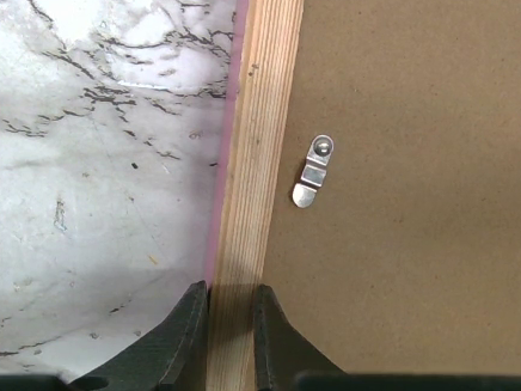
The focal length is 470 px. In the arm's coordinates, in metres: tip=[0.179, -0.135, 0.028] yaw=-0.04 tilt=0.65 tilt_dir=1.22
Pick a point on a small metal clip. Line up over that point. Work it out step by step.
Small metal clip: at (319, 152)
Going straight down, the gripper lands at: (232, 295)
Offset right in the picture ≈ 0.030 m
Offset up in the picture ≈ 0.044 m
Picture right, in the arm's axes = (cos(yaw), sin(yaw)) = (cos(-0.04), sin(-0.04)) = (0.999, -0.040)
Picture up, in the arm's axes = (-sin(yaw), cos(yaw)) = (0.040, 0.999)
Move = offset right * picture right + offset up * picture up = 0.030 * (0.999, -0.040) + 0.044 * (0.040, 0.999) = (0.032, 0.043) m
New position = tip + move = (0.179, -0.135) + (0.032, 0.043) = (0.211, -0.092) m
Distance to move = sqrt(0.032^2 + 0.043^2) = 0.054 m
Lined up to begin with (within 0.02 m)? 0.054 >= 0.02, so no
